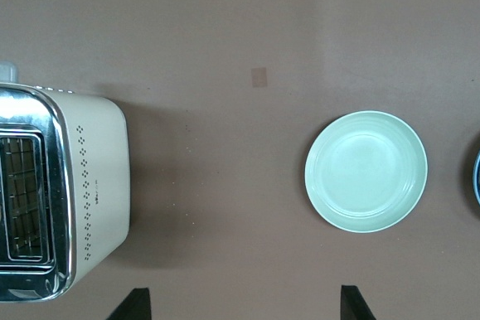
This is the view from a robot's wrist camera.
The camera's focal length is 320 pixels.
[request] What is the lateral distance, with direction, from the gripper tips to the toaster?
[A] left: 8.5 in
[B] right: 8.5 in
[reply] [A] left: 8.5 in
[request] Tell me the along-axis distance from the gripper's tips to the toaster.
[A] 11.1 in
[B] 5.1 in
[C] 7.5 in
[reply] [C] 7.5 in
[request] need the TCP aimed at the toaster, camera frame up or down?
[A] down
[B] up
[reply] [B] up
